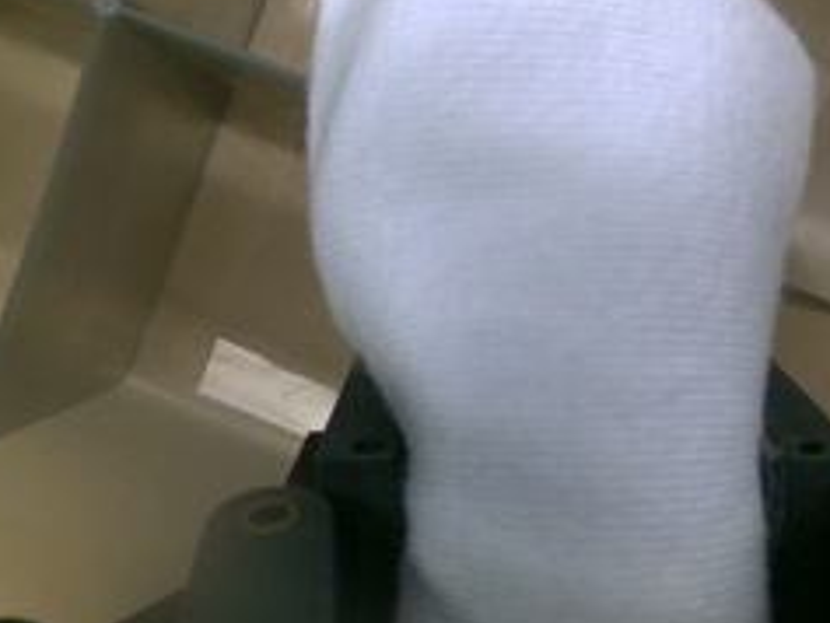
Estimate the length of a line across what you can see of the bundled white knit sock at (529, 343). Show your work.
Real span ~ 4.2 cm
Opposite edges: (355, 343), (768, 343)
Span in pixels = 768 - 355 = 413 px
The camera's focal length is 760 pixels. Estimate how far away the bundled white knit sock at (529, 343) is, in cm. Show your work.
Distance = focal length * real span / span in pixels = 760 * 4.2 / 413 = 7.7 cm
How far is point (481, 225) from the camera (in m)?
0.072
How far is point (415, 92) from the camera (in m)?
0.071
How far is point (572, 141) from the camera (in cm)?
6.9
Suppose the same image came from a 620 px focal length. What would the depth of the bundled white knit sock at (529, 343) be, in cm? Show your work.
Distance = focal length * real span / span in pixels = 620 * 4.2 / 413 = 6.3 cm
